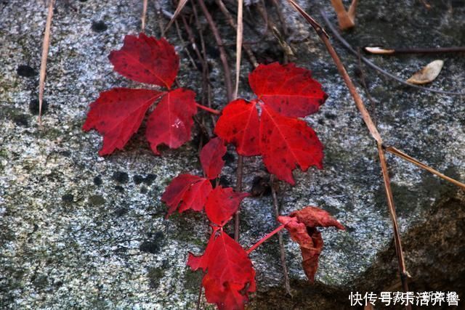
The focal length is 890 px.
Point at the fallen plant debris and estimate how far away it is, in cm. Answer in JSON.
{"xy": [426, 73], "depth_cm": 67.3}
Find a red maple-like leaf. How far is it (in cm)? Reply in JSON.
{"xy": [276, 120], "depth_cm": 58.0}
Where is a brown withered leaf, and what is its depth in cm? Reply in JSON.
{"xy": [309, 234], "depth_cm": 54.8}
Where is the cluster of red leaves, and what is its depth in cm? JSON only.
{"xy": [138, 102], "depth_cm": 60.4}
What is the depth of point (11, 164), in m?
0.594
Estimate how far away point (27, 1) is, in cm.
68.0
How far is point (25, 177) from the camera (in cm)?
58.9
